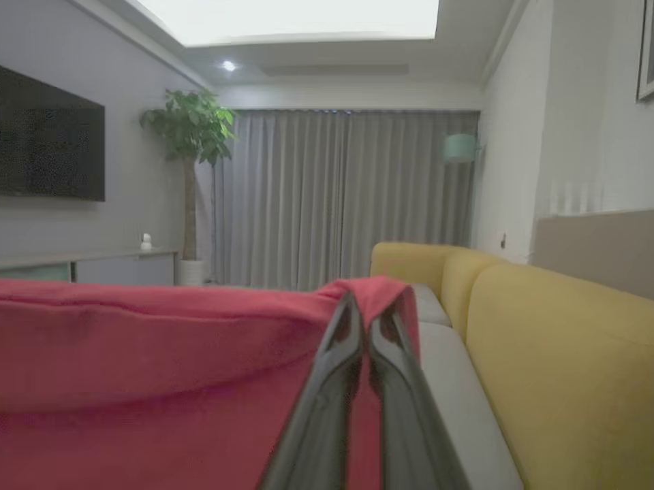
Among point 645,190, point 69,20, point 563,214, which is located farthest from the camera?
point 69,20

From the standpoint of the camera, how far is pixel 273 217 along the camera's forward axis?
4076 millimetres

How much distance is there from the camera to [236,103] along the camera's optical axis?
4095 millimetres

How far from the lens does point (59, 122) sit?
2.39m

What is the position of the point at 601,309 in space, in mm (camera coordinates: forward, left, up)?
(560, -511, -119)

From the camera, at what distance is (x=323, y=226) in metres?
3.92

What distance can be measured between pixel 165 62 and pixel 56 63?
1.12m

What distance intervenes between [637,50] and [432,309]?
1498 mm

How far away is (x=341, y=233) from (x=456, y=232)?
127.4 centimetres

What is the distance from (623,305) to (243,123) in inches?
164.57

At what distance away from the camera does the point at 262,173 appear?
4.09 m

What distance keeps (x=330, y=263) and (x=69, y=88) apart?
8.617ft

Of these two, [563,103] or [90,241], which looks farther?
[90,241]

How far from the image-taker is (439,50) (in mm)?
3016

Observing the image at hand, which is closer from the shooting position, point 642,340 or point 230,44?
point 642,340

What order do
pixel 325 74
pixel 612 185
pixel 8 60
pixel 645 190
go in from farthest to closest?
pixel 325 74, pixel 8 60, pixel 612 185, pixel 645 190

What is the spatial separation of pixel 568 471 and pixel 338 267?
342.2cm

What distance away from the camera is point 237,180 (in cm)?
417.6

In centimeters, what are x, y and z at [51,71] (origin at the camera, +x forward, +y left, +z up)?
(239.9, 181.1, 114.0)

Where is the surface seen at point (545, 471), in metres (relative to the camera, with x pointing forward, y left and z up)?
(0.531, -0.395, -0.412)

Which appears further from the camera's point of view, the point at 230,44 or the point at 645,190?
the point at 230,44

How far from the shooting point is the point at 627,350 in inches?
17.27

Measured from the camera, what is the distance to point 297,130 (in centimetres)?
398.1
